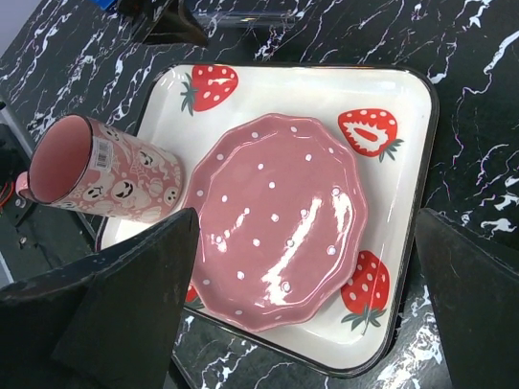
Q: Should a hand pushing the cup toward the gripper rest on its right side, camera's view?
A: no
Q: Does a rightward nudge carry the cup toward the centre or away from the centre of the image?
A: toward the centre
